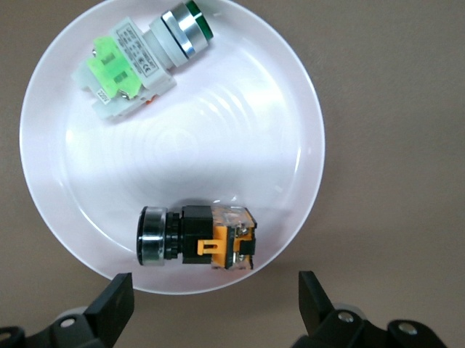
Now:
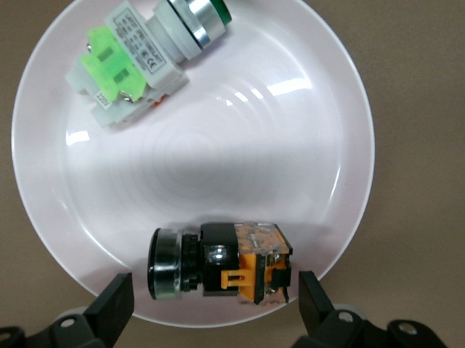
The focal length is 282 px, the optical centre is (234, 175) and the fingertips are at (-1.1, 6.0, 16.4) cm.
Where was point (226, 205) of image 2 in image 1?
[204, 191]
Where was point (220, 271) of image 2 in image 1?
[197, 241]
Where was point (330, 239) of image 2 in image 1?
[289, 220]
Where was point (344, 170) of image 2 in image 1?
[302, 164]
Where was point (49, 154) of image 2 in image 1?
[52, 141]
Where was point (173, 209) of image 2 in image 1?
[159, 193]
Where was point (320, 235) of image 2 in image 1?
[282, 217]
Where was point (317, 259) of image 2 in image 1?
[279, 236]
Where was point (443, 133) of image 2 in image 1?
[382, 136]
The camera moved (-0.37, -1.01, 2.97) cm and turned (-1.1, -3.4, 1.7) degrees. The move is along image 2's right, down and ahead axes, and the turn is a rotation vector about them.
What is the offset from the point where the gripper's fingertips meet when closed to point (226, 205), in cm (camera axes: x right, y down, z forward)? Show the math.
In image 1: (204, 191)
Lens distortion: small
Without the rotation = (204, 191) rotated by (1.1, 3.4, -1.7) degrees = (221, 186)
Shift in y = 186 - 205 = -19 px
Pixels from centre = 186 - 175 = 11 px
Depth = (focal length × move down - pixels from centre × move ahead) / shift = (282 × (-1.01) - 11 × 2.97) / (-19) = (-284.82 - 32.67) / (-19) = -317.49 / (-19) = 16.7 cm
Right of the camera = (x - centre x) × depth / focal length = (226 - 234) × 16.7 / 282 = -0.5 cm
Down from the camera = (y - centre y) × depth / focal length = (205 - 175) × 16.7 / 282 = 1.8 cm
From the fingertips = (right, down, depth) - fingertips = (-0.5, 1.8, 16.7) - (-1.1, 6.0, 16.4) = (0.6, -4.2, 0.3) cm
Is that point where the fingertips would close? no
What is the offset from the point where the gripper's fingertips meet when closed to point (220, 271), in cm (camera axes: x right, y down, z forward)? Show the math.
In image 1: (197, 241)
Lens distortion: small
Without the rotation = (197, 241) rotated by (1.1, 3.4, -1.7) degrees = (216, 236)
Shift in y = 236 - 271 = -35 px
Pixels from centre = 236 - 175 = 61 px
Depth = (focal length × move down - pixels from centre × move ahead) / shift = (282 × (-1.01) - 61 × 2.97) / (-35) = (-284.82 - 181.17) / (-35) = -465.99 / (-35) = 13.3 cm
Right of the camera = (x - centre x) × depth / focal length = (220 - 234) × 13.3 / 282 = -0.7 cm
Down from the camera = (y - centre y) × depth / focal length = (271 - 175) × 13.3 / 282 = 4.5 cm
From the fingertips = (right, down, depth) - fingertips = (-0.7, 4.5, 13.3) - (-1.1, 6.0, 16.4) = (0.4, -1.5, -3.1) cm
Is that point where the fingertips would close? maybe
